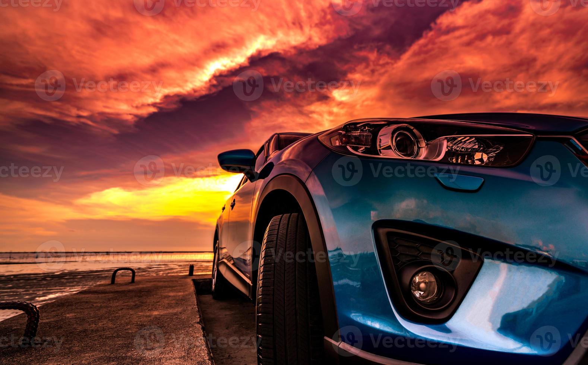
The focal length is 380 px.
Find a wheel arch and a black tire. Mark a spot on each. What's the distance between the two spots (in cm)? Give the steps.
Wheel arch: pixel (304, 204), depth ~ 143.6 cm
Black tire: pixel (287, 296), depth ~ 143.0 cm
Difference across the image ~ 34.8 cm
Depth difference = 143.6 - 143.0 = 0.6 cm
Straight-line distance = sqrt(difference across the image**2 + depth difference**2) = sqrt(34.8**2 + 0.6**2) = 34.8 cm
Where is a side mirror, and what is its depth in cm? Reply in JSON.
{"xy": [238, 161], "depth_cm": 240.5}
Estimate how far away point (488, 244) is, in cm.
108.6
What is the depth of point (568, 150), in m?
1.15
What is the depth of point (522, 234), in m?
1.06
